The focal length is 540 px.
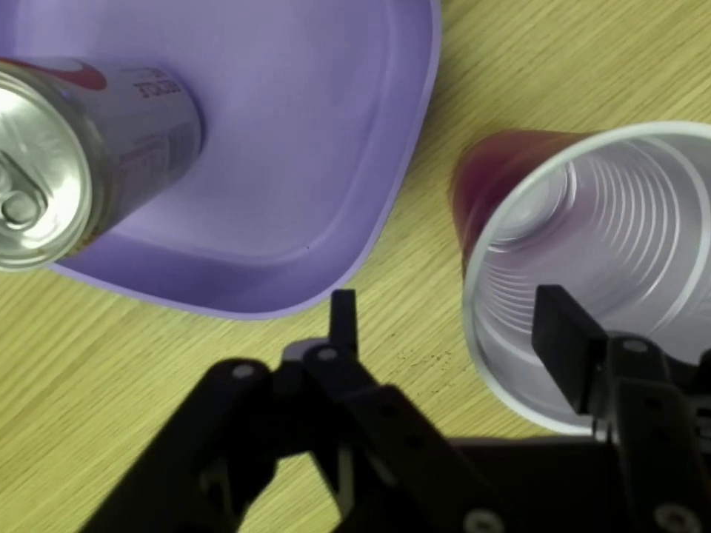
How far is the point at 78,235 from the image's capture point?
14.6 cm

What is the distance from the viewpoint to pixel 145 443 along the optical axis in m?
0.305

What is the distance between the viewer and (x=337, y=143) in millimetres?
243

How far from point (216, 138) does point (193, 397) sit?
0.527 ft

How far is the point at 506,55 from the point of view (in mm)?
237

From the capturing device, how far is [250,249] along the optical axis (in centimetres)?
26.1

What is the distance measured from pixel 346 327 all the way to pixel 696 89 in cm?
20.8

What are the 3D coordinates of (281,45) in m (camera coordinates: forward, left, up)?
(0.230, 0.032, 0.094)

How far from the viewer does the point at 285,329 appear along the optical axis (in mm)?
281

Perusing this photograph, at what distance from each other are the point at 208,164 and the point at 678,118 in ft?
0.701

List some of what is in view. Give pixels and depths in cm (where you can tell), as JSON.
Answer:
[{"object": "magenta cup", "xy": [501, 166]}, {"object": "purple plate", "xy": [270, 149], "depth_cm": 24.4}]

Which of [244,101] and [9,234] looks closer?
[9,234]

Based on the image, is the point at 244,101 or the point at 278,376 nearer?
the point at 278,376

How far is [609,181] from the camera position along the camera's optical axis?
22.4cm

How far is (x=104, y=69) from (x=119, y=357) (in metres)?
0.166

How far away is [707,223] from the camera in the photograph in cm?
17.2

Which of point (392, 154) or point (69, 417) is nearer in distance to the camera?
point (392, 154)

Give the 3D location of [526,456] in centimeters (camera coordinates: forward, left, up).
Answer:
(9.5, -3.0, -3.3)
